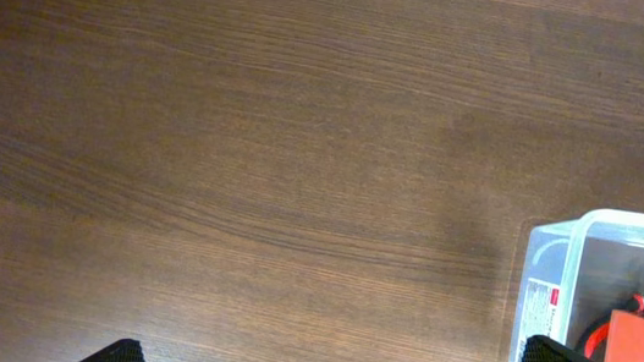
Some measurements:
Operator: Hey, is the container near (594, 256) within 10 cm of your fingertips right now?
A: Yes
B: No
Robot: B
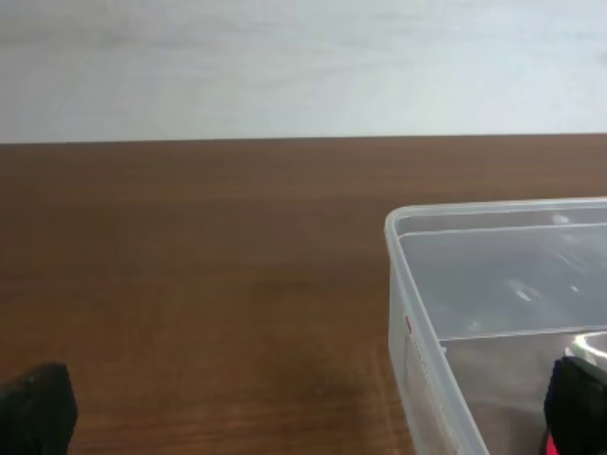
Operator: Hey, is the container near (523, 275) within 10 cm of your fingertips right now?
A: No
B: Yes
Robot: A
